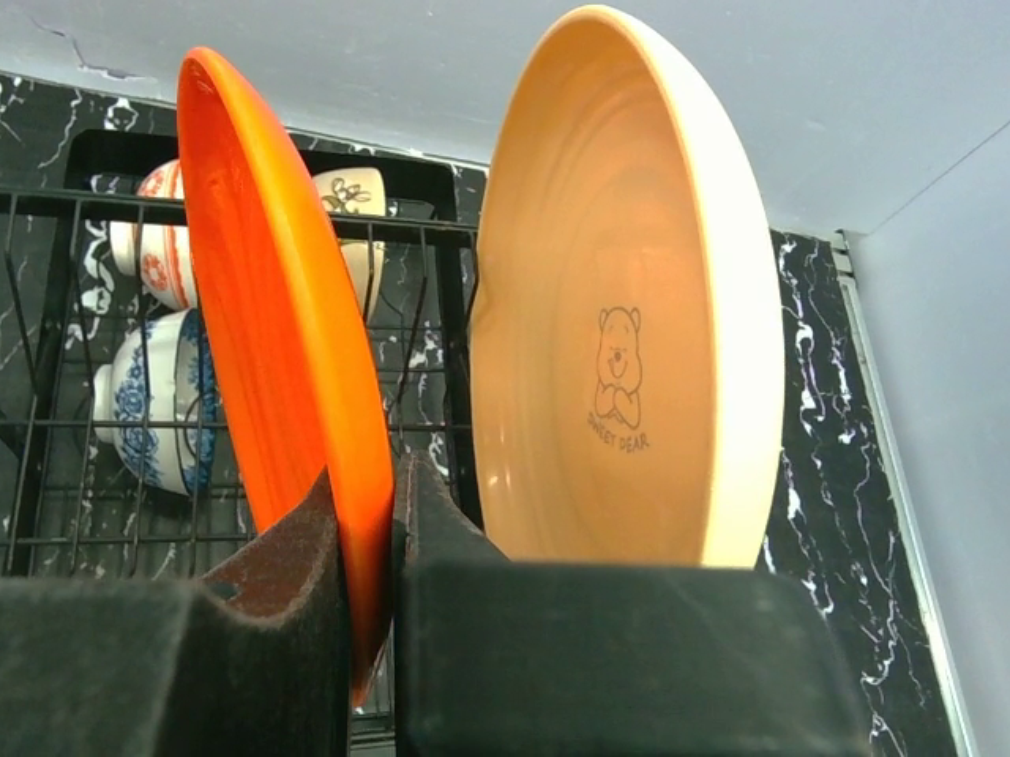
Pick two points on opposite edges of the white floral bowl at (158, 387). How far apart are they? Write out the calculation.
Real size ≈ 9.7 cm
Opposite edges: (156, 320), (156, 486)
Apparent size = 486 - 320 = 166 px
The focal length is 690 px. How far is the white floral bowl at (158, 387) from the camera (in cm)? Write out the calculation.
Depth = focal length * real size / apparent size = 690 * 9.7 / 166 = 40.3 cm
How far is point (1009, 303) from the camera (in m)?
0.595
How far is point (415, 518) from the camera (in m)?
0.102
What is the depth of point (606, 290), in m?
0.213
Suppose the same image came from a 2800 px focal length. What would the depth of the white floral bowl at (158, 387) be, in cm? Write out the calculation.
Depth = focal length * real size / apparent size = 2800 * 9.7 / 166 = 163.6 cm
